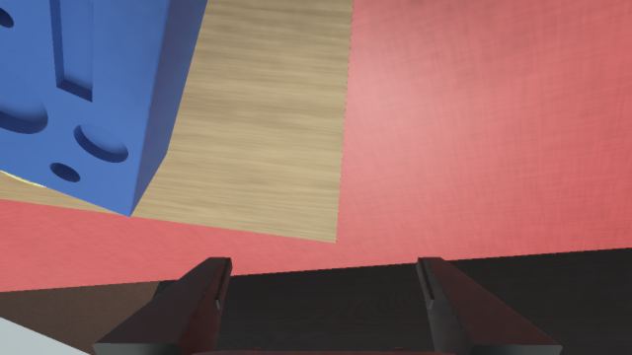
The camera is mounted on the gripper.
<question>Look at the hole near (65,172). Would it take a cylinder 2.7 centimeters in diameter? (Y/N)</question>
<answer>N</answer>
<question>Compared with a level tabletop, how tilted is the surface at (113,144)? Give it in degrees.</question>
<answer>roughly 0 degrees</answer>
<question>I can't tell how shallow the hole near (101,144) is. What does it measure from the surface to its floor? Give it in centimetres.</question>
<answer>roughly 0.5 centimeters</answer>
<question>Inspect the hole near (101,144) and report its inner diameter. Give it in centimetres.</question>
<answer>roughly 2.2 centimeters</answer>
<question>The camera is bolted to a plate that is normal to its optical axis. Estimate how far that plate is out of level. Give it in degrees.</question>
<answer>roughly 50 degrees</answer>
